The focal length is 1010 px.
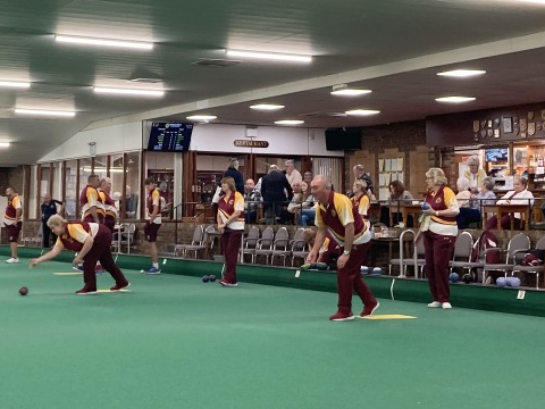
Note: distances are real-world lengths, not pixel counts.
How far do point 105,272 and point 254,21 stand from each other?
6795 mm

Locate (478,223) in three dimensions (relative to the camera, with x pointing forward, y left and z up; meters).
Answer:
(14.17, -2.81, -0.26)

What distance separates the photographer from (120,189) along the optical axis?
22483 millimetres

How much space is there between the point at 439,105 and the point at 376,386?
13.3 metres

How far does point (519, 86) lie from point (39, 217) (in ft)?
49.7

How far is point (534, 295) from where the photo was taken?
9893mm

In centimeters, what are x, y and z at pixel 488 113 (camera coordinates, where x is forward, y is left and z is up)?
(1878, -390, 166)

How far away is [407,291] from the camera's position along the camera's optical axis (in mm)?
11447

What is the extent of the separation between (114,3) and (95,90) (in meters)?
6.98

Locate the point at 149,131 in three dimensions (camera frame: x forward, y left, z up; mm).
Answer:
(20991, 2582, 1535)

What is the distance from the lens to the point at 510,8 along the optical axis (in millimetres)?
10657

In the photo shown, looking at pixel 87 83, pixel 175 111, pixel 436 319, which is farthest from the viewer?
pixel 175 111

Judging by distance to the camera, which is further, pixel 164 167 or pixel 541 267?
pixel 164 167

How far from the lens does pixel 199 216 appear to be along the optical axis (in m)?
20.1

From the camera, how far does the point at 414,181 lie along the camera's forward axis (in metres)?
20.7

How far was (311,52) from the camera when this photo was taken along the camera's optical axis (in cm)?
1331

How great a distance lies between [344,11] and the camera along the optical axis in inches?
422

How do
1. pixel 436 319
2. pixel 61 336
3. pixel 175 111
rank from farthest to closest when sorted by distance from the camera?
pixel 175 111 > pixel 436 319 > pixel 61 336

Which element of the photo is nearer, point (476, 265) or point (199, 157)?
point (476, 265)

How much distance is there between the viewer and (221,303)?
1063cm

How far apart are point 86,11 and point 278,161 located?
12261mm

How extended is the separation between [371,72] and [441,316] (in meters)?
5.91

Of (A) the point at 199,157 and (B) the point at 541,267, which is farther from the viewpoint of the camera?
(A) the point at 199,157
